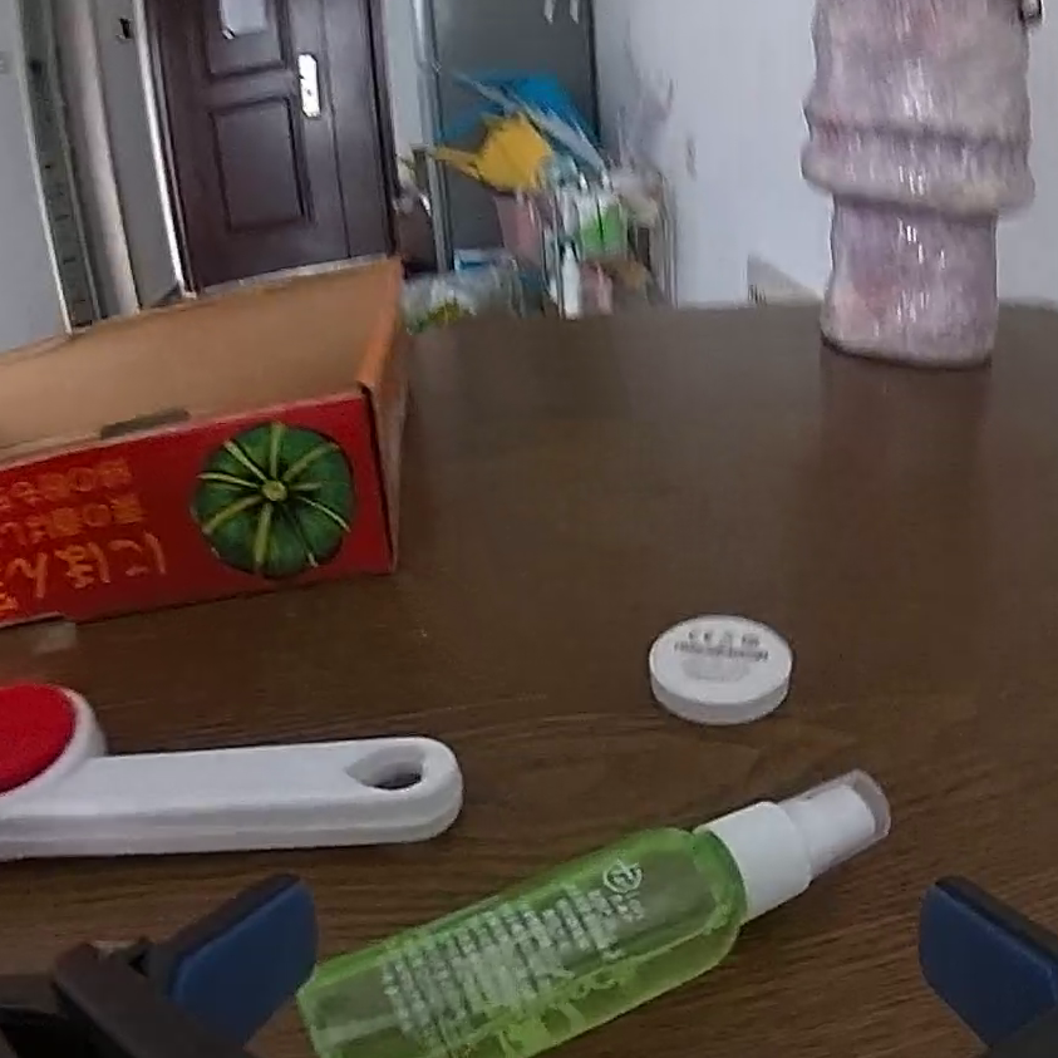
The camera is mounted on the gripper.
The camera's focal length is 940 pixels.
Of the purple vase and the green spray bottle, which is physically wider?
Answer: The purple vase.
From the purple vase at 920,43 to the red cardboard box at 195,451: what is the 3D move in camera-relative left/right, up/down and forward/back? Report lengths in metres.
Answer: 0.294 metres left, 0.248 metres down, 0.102 metres back.
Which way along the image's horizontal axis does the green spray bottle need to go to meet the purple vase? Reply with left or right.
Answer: Right.
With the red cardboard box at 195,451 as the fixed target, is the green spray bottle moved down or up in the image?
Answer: Up.
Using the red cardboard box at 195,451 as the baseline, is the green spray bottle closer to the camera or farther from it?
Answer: Closer.
